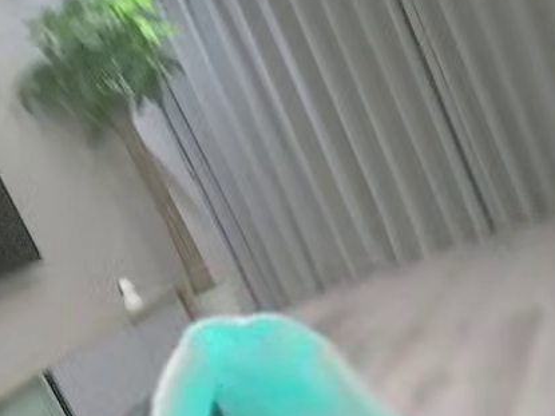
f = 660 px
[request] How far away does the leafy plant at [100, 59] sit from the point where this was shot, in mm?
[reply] 3167 mm
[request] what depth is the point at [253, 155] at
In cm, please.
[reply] 390 cm
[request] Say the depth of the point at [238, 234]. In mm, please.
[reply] 4029 mm
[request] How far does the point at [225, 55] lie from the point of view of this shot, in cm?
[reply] 384 cm
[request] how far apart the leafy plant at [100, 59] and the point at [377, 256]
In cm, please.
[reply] 174 cm
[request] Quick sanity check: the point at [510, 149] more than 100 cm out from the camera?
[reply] yes
